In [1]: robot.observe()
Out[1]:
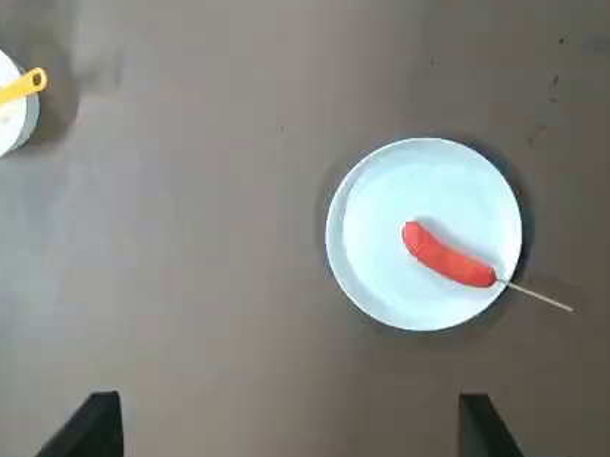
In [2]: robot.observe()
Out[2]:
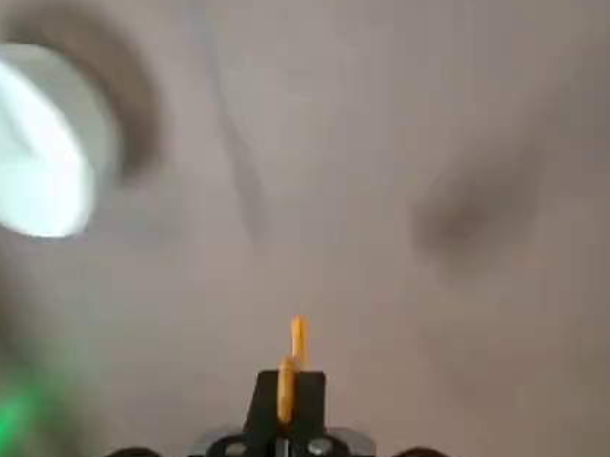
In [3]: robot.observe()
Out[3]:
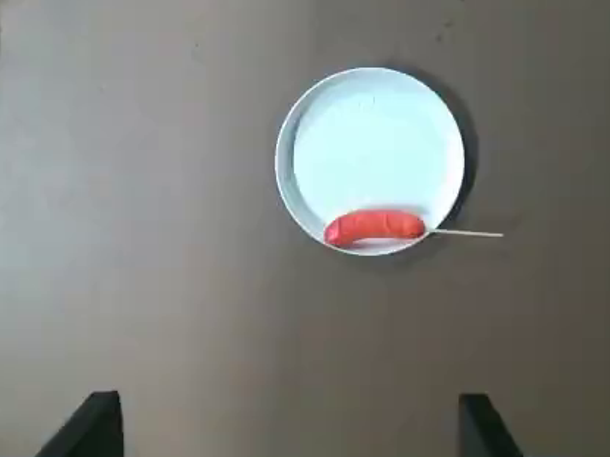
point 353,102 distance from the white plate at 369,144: 0.045 m
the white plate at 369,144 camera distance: 0.559 m
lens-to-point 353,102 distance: 0.551 m
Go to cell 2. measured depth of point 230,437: 0.115 m
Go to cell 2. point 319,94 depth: 0.272 m
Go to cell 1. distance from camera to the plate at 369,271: 0.555 m
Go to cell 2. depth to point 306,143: 0.291 m
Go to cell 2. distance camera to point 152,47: 0.297 m
